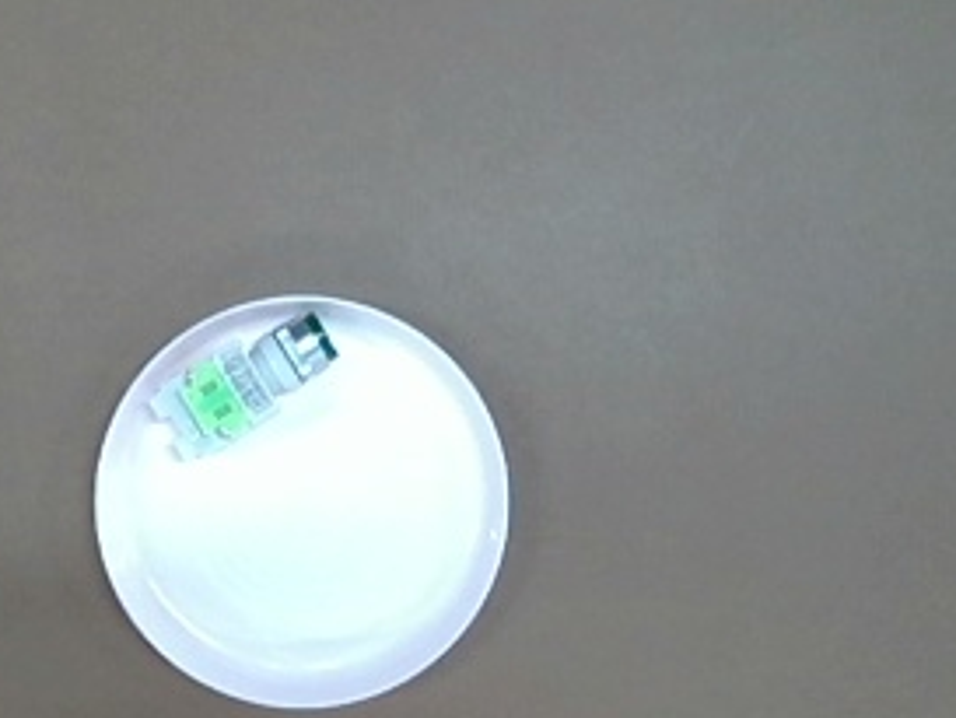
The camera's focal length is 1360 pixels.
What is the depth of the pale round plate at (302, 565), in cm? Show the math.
Physical size ≈ 18.4 cm
Opposite edges: (96, 502), (506, 502)
Size in pixels = 506 − 96 = 410 px
Depth = focal length × physical size / size in pixels = 1360 × 18.4 / 410 = 61.0 cm
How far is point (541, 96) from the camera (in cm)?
59.7
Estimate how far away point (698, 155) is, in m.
0.60
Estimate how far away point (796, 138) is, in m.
0.60
